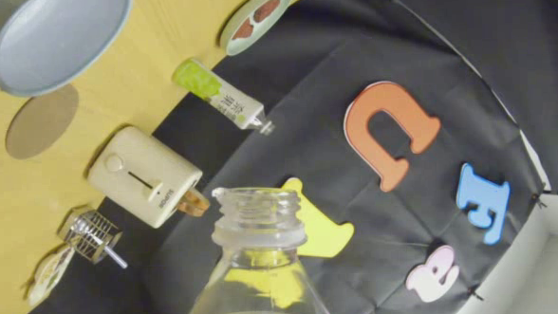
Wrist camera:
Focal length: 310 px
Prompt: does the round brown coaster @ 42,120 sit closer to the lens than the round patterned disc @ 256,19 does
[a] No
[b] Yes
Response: b

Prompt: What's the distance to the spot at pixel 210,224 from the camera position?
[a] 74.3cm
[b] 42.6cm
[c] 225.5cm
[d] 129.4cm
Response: a

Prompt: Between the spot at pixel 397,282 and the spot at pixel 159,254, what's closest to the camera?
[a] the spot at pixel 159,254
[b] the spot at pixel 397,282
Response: a

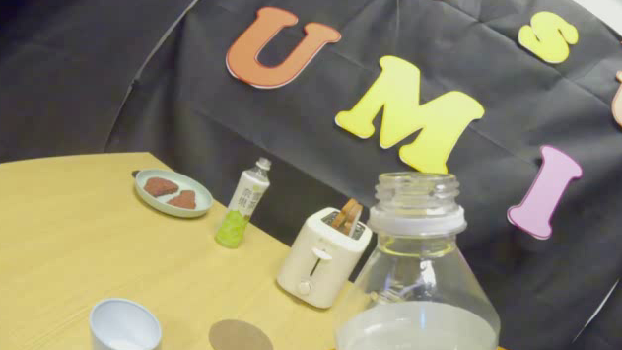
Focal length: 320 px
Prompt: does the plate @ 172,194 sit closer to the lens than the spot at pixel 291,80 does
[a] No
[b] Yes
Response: b

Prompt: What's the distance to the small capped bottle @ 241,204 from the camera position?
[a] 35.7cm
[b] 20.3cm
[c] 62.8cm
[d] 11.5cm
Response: c

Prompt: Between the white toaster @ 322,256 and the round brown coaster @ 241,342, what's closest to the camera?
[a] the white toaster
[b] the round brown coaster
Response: b

